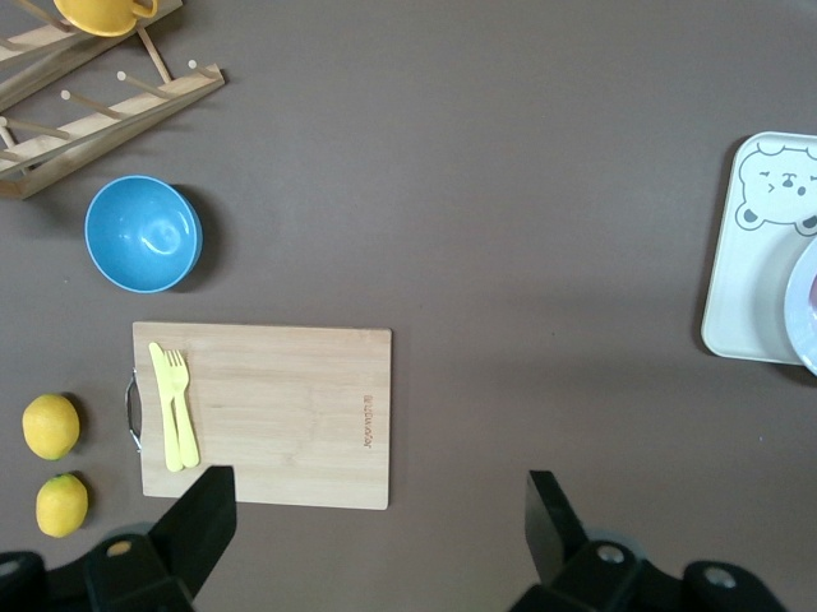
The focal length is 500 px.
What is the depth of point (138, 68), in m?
0.593
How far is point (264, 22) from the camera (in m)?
0.579
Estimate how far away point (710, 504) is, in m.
0.634
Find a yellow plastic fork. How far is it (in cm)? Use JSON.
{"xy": [180, 376], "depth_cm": 62.7}
